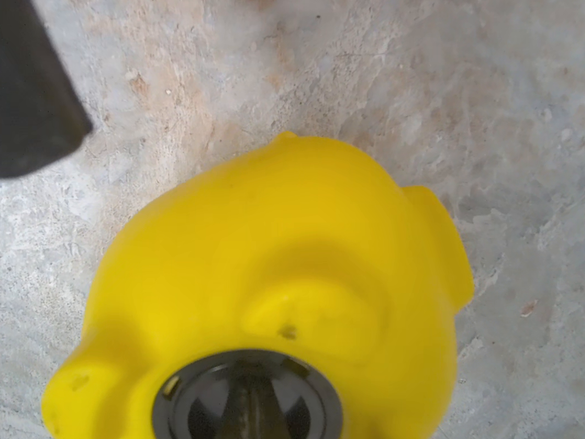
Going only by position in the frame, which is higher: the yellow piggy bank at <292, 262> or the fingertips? the yellow piggy bank at <292, 262>
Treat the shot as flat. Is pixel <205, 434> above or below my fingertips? below
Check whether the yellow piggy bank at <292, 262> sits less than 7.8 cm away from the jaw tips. yes
